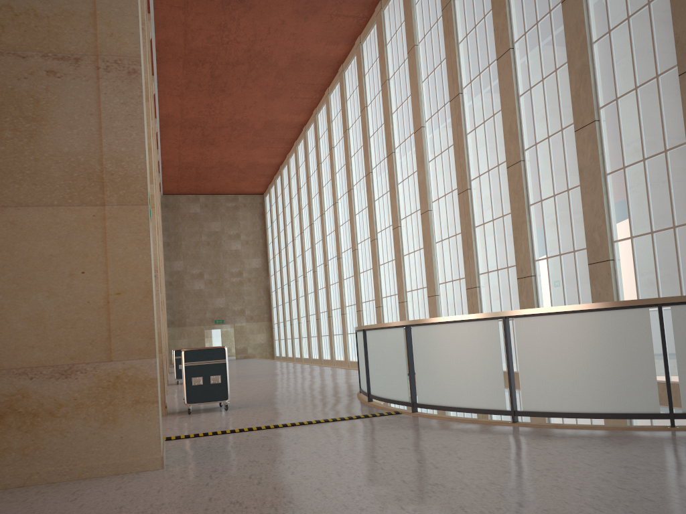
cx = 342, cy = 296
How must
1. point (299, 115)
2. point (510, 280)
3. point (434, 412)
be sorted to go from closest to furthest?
point (510, 280), point (434, 412), point (299, 115)

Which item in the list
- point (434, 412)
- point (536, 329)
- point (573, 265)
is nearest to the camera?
point (536, 329)

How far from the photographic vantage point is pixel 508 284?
19.1 m

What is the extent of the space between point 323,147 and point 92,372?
34120 millimetres

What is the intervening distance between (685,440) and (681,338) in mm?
1447

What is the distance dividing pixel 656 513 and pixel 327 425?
6485 millimetres

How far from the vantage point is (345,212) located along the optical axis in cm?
3583

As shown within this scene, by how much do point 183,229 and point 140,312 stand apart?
55248 millimetres

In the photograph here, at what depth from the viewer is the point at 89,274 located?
777 cm

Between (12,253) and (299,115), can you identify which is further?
(299,115)

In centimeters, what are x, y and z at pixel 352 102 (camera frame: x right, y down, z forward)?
(51, -1097, 3353)

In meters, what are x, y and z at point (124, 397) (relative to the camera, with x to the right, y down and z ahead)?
(-2.84, 1.32, 7.73)

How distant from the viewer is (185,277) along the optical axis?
6057 cm

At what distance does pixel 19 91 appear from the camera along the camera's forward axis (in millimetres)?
7722

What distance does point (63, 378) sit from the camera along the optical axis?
7.55 meters

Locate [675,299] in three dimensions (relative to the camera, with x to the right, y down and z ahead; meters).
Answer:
(4.46, 0.05, 7.94)

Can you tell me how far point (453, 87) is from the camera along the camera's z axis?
21.7 metres

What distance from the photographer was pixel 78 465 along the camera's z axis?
7511 mm

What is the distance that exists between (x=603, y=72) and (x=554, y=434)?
34.1ft

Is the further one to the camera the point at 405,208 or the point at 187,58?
the point at 187,58

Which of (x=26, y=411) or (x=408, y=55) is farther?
(x=408, y=55)

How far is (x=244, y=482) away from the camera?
6.69 meters

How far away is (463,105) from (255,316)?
4407cm
